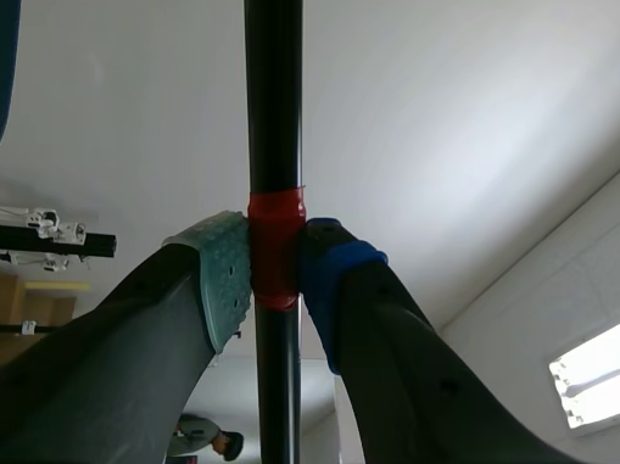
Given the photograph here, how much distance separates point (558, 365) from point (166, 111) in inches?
70.96

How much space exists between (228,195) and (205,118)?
36.6 cm

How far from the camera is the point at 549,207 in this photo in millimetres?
1916

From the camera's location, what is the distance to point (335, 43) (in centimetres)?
125.3

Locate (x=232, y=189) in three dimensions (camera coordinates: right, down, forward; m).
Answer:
(-0.279, -0.154, 1.717)

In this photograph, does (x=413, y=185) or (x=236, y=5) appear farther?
(x=413, y=185)

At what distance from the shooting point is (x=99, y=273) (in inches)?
84.67

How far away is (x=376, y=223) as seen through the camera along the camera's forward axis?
6.388 feet

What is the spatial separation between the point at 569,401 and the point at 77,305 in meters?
2.272

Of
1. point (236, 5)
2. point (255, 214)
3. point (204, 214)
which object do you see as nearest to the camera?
point (255, 214)

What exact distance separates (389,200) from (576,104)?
70.8cm

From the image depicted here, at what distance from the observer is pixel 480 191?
1810 millimetres

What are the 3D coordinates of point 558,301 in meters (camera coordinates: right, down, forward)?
(1.053, 0.294, 1.993)

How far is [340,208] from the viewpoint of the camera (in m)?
1.855

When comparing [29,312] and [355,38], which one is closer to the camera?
[355,38]

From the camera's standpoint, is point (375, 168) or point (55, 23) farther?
point (375, 168)

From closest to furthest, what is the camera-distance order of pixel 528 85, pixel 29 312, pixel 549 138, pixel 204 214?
pixel 528 85 < pixel 549 138 < pixel 204 214 < pixel 29 312

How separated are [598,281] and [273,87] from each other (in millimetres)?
2047

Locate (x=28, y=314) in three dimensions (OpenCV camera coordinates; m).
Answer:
(-1.277, 0.375, 2.180)

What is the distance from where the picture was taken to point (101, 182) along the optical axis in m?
1.656

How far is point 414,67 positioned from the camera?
1.330m

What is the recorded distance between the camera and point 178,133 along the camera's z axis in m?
1.487

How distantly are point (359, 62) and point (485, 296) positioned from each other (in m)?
1.636
